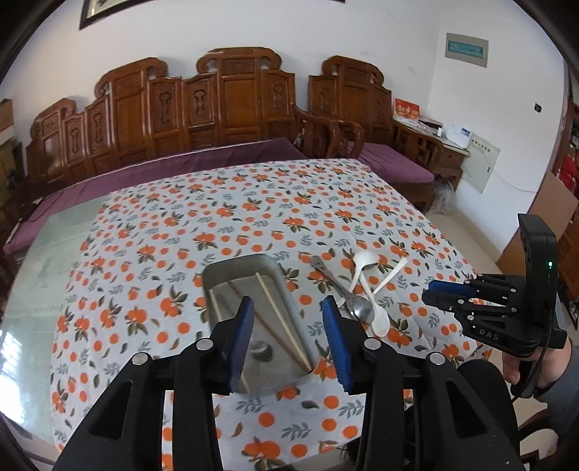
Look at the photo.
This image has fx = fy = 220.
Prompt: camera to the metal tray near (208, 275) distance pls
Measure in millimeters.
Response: 342 mm

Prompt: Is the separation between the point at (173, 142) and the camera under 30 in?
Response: no

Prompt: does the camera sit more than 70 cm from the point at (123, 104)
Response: yes

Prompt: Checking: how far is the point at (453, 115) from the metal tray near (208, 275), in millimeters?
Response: 2176 mm

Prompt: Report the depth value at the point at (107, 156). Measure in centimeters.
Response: 96.8 cm

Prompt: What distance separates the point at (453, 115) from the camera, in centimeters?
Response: 128.1 cm

